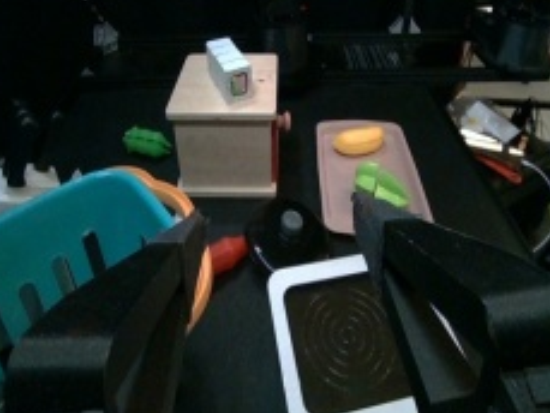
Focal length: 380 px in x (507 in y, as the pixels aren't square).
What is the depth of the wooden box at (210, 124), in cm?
49.3
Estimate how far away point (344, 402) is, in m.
0.33
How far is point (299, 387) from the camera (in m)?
0.33
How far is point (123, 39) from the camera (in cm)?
91.3
